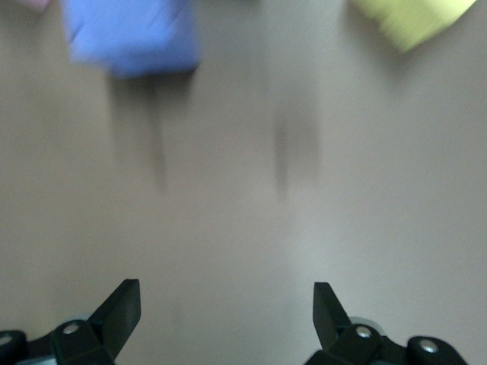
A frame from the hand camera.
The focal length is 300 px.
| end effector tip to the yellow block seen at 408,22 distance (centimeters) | 19.9 |
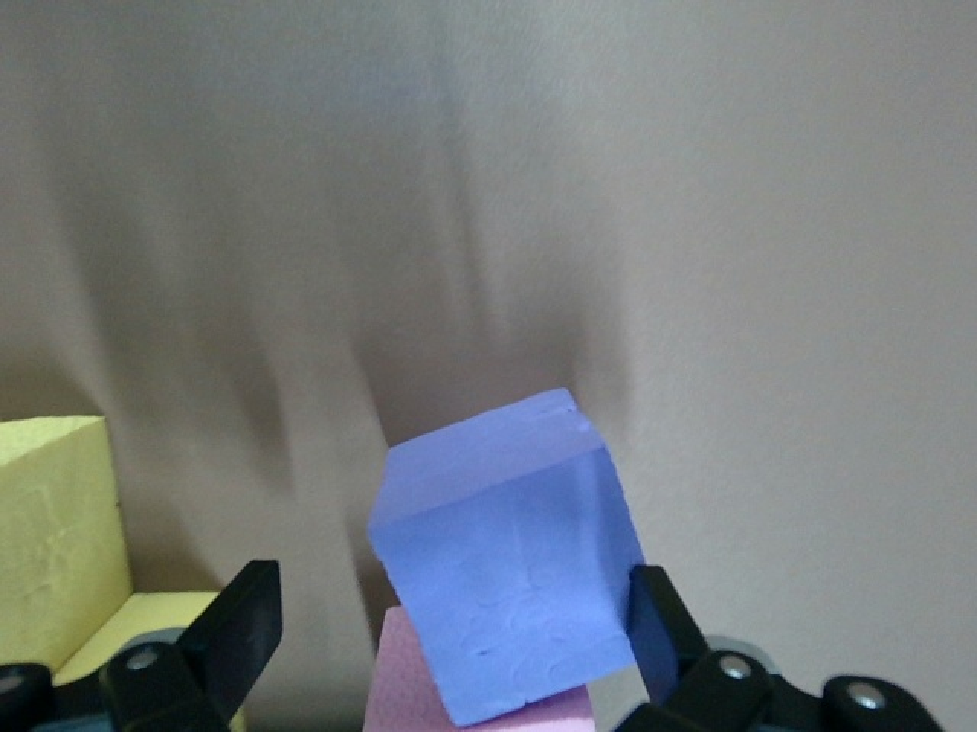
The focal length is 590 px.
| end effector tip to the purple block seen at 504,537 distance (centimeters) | 3.9 |
